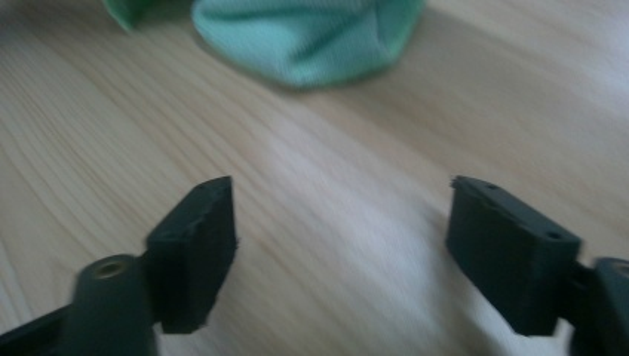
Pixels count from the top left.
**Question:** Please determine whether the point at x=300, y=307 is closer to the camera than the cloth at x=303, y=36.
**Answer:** yes

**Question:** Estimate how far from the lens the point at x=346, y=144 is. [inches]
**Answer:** 5.1 inches

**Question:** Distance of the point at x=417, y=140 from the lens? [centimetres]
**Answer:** 12.6 centimetres

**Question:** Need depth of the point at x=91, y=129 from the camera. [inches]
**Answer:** 5.7 inches

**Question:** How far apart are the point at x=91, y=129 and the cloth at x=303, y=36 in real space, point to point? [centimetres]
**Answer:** 10.6 centimetres

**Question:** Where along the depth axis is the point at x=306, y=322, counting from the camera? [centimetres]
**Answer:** 10.1 centimetres

